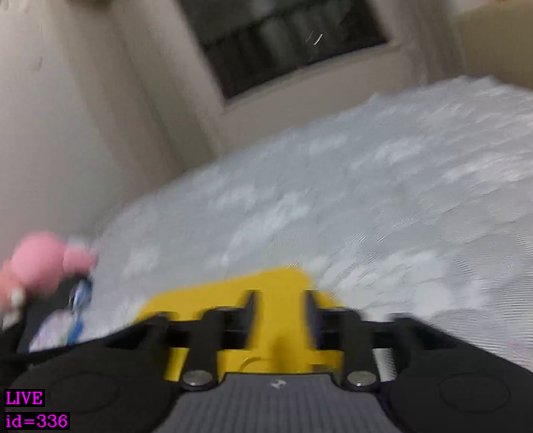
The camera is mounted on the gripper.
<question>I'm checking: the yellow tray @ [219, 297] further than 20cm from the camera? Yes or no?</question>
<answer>yes</answer>
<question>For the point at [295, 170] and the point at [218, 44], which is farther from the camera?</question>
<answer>the point at [218, 44]</answer>
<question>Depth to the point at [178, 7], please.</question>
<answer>165.7cm</answer>
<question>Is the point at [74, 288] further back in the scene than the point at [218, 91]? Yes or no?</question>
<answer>no</answer>
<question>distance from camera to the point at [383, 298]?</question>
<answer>23.6cm</answer>
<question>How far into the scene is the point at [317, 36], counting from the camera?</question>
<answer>177.4cm</answer>
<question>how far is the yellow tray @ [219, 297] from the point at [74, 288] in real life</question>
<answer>51.3cm</answer>
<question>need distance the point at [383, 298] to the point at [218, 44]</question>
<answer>217.5cm</answer>
